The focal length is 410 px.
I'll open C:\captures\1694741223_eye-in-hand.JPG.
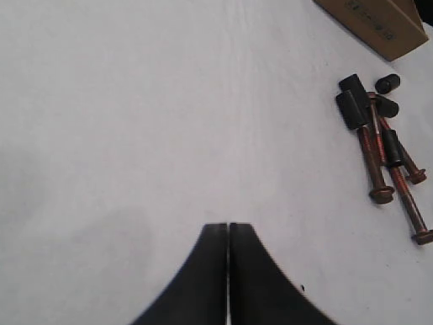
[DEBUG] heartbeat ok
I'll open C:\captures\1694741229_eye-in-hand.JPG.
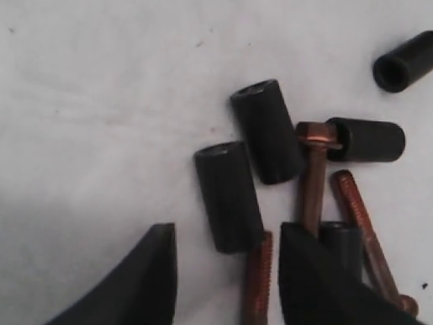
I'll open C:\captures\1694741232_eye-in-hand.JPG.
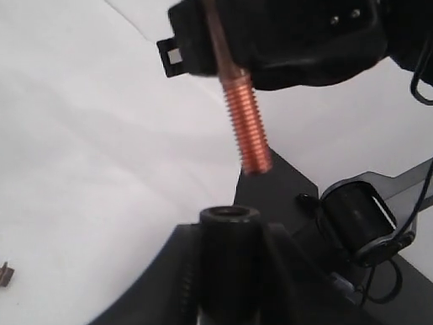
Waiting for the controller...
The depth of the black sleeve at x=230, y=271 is 0.106 meters.
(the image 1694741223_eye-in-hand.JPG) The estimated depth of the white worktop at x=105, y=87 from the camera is 0.215 meters.
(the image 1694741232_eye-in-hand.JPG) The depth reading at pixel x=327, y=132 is 0.803 meters.
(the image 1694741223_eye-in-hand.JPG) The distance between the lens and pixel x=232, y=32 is 0.308 meters.
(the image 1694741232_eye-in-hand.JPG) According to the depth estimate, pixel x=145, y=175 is 0.515 meters from the camera.
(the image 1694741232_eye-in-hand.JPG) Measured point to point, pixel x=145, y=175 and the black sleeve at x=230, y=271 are 0.419 meters apart.
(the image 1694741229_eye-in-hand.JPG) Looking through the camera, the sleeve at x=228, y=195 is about 0.133 meters away.
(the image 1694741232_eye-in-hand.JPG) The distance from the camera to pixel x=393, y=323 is 0.666 meters.
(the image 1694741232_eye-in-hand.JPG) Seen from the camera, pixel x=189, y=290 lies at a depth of 0.095 meters.
